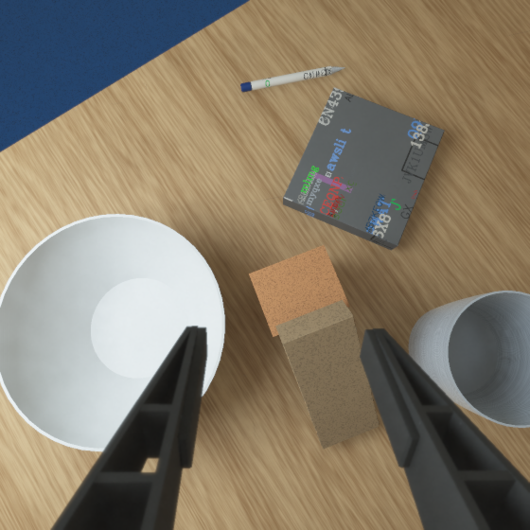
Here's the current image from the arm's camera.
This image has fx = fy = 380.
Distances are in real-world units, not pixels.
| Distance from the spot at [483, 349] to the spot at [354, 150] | 0.211 metres |
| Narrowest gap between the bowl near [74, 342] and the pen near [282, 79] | 0.176 metres |
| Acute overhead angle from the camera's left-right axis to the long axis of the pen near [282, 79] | 11° |
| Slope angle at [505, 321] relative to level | 85° |
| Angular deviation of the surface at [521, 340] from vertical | 4° |
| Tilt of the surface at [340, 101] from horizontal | 0° |
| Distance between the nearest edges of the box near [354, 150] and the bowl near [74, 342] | 0.100 metres |
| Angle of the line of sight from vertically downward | 9° |
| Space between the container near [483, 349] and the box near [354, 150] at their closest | 0.062 metres |
